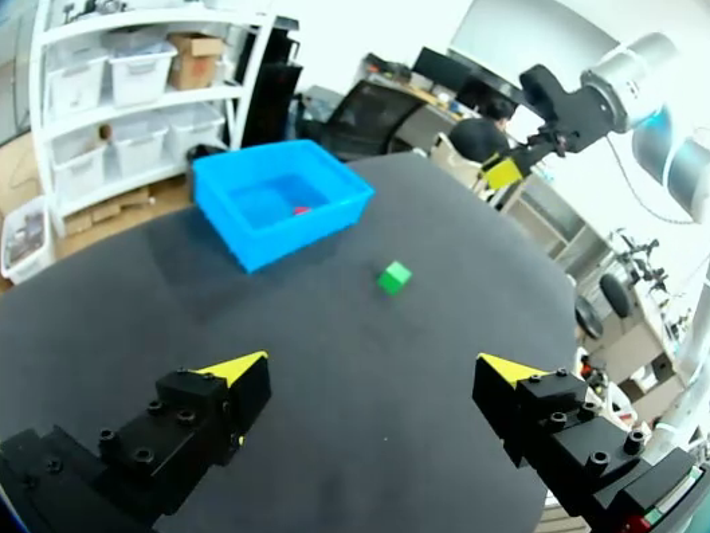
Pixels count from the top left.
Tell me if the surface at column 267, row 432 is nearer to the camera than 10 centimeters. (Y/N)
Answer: N
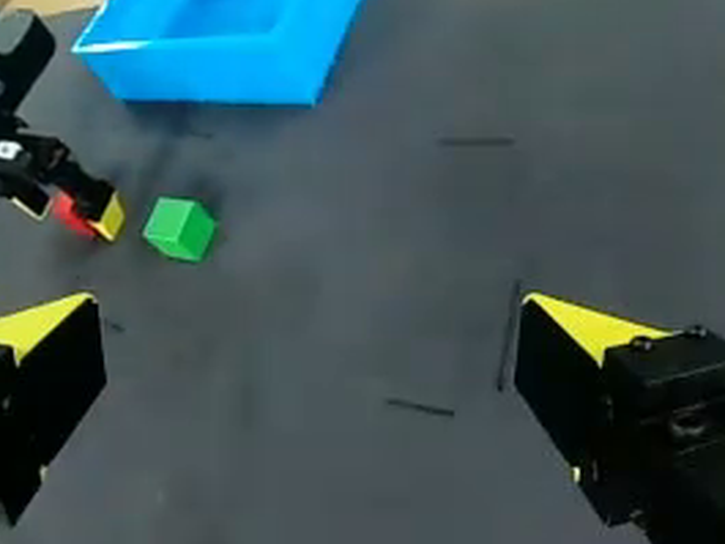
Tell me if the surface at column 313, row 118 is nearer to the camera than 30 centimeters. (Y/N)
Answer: N
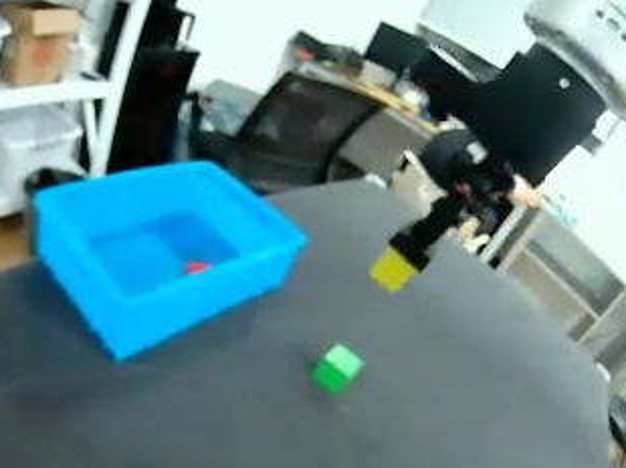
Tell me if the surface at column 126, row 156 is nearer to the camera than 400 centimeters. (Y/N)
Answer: Y
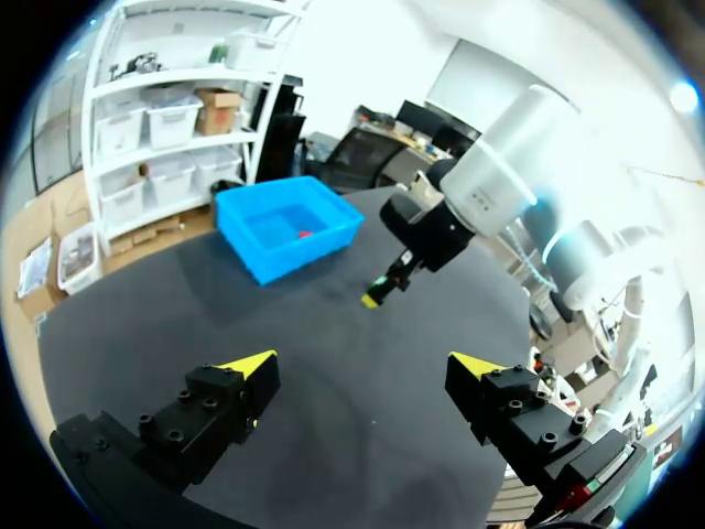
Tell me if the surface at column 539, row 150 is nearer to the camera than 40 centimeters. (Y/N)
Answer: Y
